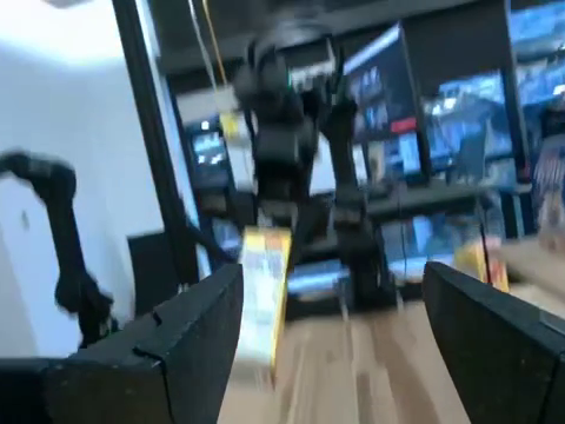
The straight-line distance between the surface at (11,165) and the surface at (272,253) is 0.693 m.
Out of the surface at (272,253) and the surface at (423,54), the one further from the camera is the surface at (423,54).
The estimated depth of the surface at (260,74) from the camera is 0.399 m.
Weighing the surface at (493,41) against the surface at (536,406) for camera distance, the nearer is the surface at (536,406).
Between the surface at (392,31) and the surface at (11,165), the nearer to the camera turns out to be the surface at (11,165).
The distance of the surface at (392,31) from the surface at (260,74) is about 0.892 m.
The direct distance between the surface at (493,41) and the surface at (536,406) works out to 3.869 m.
